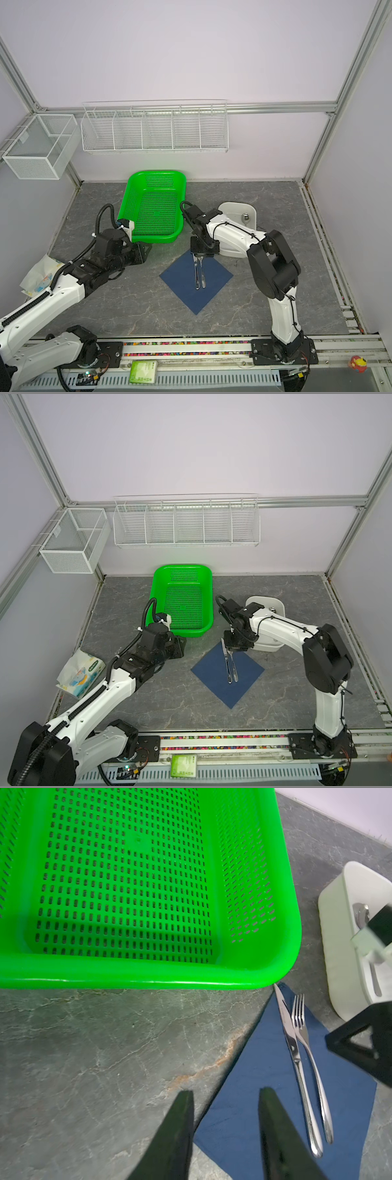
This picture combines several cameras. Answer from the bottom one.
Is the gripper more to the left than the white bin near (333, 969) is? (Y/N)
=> Y
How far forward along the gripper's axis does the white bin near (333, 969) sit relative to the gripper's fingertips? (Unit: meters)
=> About 0.241 m, forward only.
